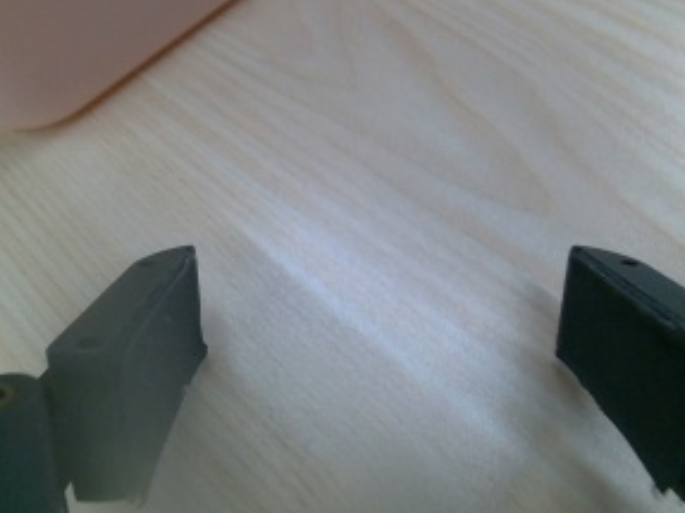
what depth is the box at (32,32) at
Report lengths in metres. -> about 0.108 m
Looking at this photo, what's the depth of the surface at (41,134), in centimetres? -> about 13.1 cm
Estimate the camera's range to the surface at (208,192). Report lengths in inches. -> about 4.9 in
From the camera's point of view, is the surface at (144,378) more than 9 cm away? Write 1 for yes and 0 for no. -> 0
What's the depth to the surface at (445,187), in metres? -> about 0.122 m
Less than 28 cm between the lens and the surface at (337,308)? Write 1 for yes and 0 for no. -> 1
